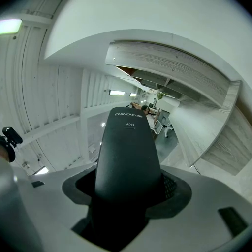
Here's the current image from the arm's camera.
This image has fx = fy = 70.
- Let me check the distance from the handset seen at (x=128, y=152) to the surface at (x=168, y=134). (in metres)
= 2.208
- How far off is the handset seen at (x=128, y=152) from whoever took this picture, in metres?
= 0.080
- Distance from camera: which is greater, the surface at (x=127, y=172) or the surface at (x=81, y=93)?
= surface at (x=81, y=93)
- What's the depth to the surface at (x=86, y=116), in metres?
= 2.038
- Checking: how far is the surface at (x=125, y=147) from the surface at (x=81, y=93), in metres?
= 1.991
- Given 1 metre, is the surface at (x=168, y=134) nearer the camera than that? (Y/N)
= N
